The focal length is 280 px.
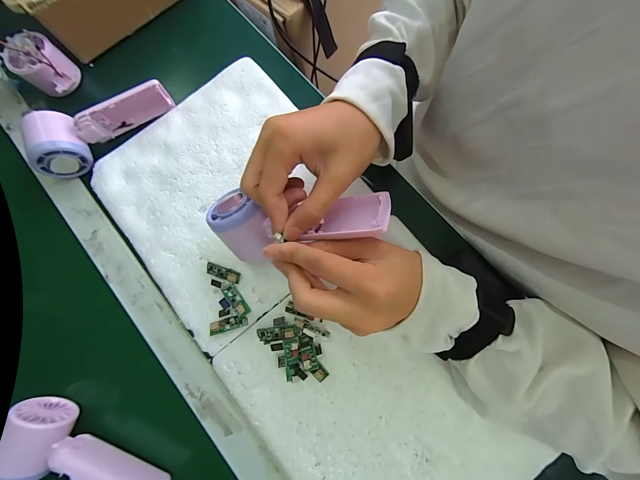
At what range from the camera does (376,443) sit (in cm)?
27.1

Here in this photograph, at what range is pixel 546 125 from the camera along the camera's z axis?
20.0 cm

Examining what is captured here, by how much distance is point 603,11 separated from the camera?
6.02 inches

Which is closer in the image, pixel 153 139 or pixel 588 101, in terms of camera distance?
pixel 588 101

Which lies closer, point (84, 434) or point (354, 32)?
point (84, 434)

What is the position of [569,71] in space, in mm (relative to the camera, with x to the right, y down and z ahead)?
(155, -105, 177)

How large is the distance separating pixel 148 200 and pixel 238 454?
0.29 metres

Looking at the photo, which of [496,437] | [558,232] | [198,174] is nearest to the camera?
[558,232]

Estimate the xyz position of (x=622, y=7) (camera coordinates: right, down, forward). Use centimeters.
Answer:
(15.4, -11.8, 14.4)

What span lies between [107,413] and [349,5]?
2.309 ft

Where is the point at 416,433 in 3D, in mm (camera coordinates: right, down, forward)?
(92, 185, 270)

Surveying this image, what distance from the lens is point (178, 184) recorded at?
0.34m

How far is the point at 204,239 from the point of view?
0.32 meters

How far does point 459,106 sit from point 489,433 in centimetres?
30.4

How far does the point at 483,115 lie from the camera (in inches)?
9.63

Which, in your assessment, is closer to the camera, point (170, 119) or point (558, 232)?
point (558, 232)

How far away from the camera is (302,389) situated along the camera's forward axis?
0.28 m

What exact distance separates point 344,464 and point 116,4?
1.882 feet

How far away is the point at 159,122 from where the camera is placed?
352mm

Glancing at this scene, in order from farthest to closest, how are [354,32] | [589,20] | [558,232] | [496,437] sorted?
[354,32], [496,437], [558,232], [589,20]

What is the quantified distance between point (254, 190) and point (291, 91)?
0.663ft

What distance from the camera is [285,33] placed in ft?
1.33

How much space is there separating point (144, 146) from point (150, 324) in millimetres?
211
